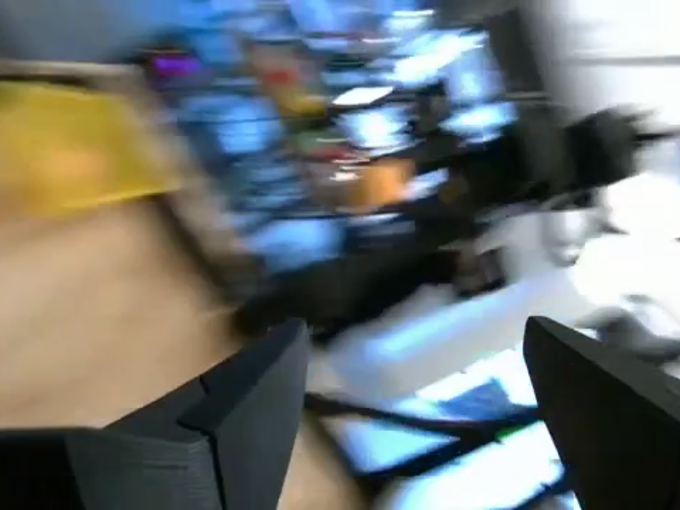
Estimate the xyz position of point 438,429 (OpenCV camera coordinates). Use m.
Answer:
(0.162, 0.287, 0.737)

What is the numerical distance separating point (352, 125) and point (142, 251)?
1.96 metres

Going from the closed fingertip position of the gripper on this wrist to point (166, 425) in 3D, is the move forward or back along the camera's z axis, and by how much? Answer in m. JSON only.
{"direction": "back", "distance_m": 0.047}

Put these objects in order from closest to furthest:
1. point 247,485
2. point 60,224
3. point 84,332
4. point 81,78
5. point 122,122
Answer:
point 247,485, point 84,332, point 60,224, point 122,122, point 81,78

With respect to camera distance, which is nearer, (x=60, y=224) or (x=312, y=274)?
(x=60, y=224)

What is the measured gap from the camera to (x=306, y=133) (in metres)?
2.39

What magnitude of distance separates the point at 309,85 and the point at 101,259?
2.19 m

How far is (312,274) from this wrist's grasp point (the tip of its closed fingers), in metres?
0.55

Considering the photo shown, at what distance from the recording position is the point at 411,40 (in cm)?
244.0

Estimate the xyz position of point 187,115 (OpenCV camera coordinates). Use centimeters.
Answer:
(-80.5, -74.4, 251.3)

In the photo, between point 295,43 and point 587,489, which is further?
point 295,43

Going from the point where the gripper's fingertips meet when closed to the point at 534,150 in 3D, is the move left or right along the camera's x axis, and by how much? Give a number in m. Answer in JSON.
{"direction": "right", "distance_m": 0.133}

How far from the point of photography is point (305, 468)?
638 millimetres

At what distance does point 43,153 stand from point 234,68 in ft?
7.56

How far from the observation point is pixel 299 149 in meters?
2.38

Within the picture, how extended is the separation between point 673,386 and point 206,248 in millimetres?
627

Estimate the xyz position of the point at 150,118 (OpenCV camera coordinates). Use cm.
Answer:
(-27.8, -20.2, 70.0)

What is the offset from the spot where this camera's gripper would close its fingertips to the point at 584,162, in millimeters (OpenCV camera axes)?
(182, -96, 253)

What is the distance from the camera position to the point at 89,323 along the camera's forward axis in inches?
16.42

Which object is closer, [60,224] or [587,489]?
[587,489]

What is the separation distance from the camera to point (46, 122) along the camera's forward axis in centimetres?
41.9

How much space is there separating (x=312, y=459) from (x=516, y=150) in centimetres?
52.9

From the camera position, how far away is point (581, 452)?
0.259 feet

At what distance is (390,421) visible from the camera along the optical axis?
0.73m

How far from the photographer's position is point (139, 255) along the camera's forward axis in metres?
0.53

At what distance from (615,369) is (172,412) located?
0.07m

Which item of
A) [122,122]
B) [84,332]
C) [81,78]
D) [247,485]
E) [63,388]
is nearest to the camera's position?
[247,485]
